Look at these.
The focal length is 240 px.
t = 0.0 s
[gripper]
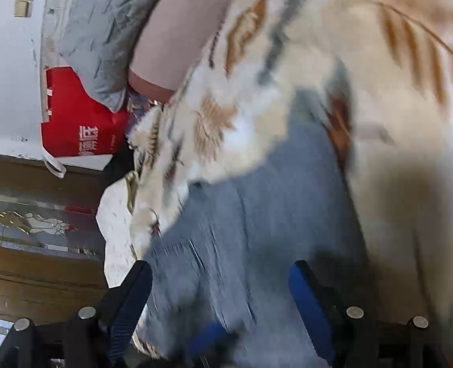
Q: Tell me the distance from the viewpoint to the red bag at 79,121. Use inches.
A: 28.1
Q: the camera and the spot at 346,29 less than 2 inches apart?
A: No.
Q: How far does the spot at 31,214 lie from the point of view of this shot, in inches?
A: 41.8
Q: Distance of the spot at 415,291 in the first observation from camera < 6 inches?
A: Yes.
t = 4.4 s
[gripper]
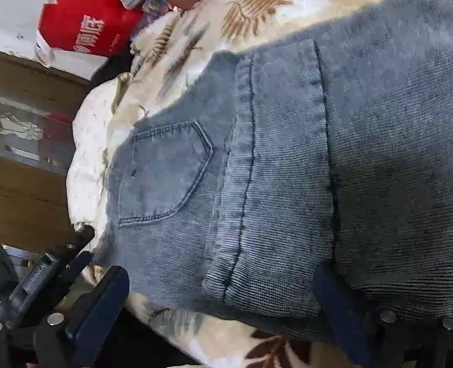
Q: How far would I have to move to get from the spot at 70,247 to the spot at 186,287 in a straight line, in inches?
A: 5.7
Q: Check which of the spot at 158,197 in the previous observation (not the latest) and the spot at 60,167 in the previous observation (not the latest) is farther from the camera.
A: spot at 60,167 in the previous observation (not the latest)
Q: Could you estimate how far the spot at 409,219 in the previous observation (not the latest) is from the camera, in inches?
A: 4.2
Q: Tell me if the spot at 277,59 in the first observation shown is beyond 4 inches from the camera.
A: Yes.
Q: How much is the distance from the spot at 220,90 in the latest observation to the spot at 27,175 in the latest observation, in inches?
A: 46.0
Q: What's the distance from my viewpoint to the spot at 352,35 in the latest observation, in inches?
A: 4.6
